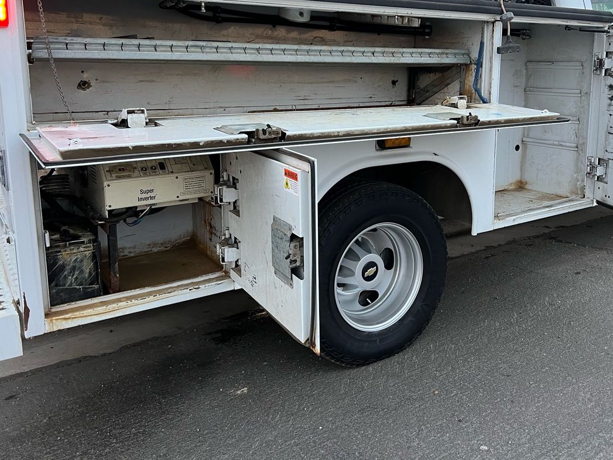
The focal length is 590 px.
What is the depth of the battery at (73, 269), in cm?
266.6
